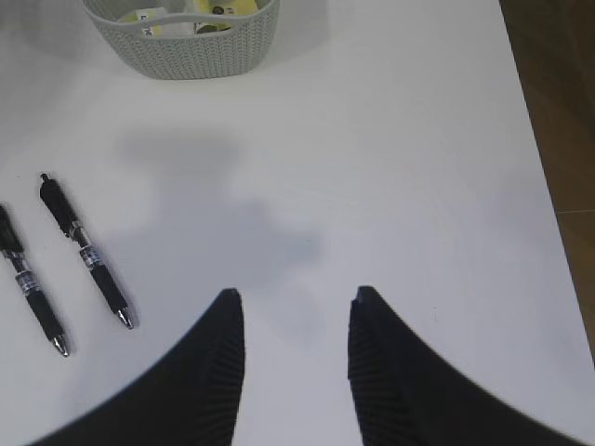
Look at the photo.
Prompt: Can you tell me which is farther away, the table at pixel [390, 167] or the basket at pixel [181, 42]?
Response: Farther: the table

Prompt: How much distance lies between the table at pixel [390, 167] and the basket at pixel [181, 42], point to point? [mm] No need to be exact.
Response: Estimated: 199 millimeters.

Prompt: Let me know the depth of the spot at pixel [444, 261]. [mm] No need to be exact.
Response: It's about 378 millimeters away.

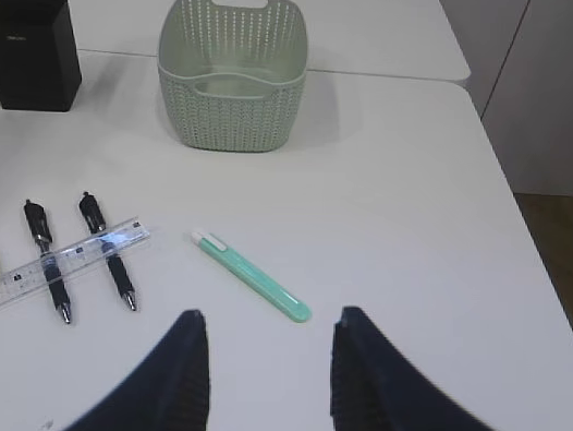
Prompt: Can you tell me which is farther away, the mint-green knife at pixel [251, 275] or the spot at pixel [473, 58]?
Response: Farther: the spot at pixel [473, 58]

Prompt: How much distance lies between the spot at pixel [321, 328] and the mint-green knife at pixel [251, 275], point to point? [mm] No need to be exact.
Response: Estimated: 73 millimeters.

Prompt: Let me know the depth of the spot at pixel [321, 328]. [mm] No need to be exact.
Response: It's about 424 millimeters away.

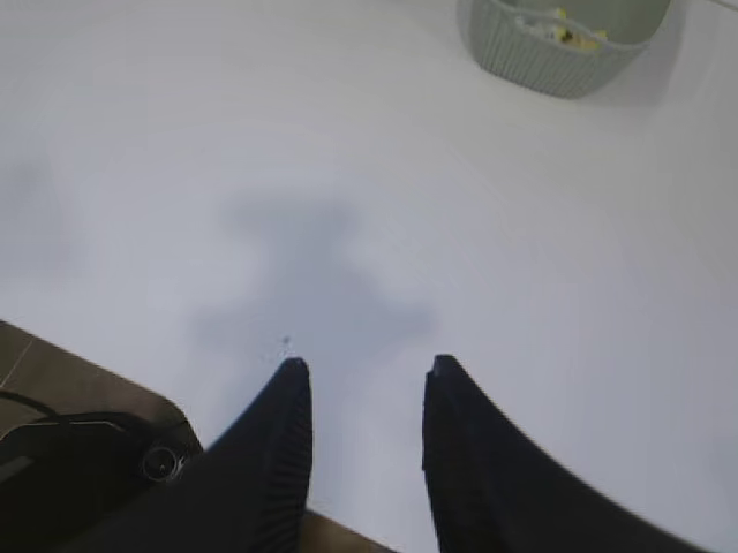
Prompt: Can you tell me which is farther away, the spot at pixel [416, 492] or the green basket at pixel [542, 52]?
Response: Farther: the green basket at pixel [542, 52]

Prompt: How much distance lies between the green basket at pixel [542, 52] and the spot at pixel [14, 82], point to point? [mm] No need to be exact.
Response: Estimated: 445 millimeters.

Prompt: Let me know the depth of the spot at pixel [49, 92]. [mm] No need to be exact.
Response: It's about 486 millimeters away.

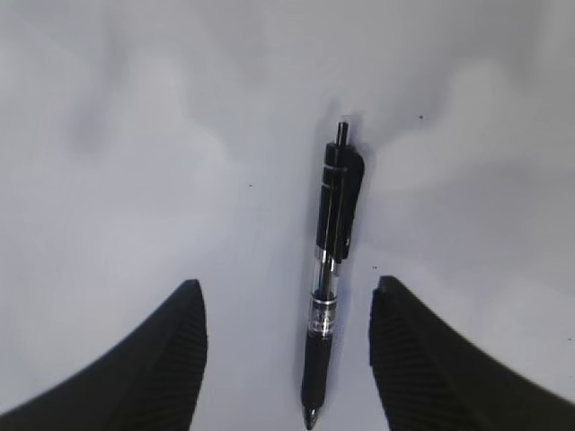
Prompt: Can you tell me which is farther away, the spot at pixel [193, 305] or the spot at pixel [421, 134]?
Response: Farther: the spot at pixel [421, 134]

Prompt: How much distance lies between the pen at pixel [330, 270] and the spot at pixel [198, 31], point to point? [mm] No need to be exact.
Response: Estimated: 109 millimeters.

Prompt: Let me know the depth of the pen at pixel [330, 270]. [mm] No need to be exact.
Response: It's about 187 millimeters away.

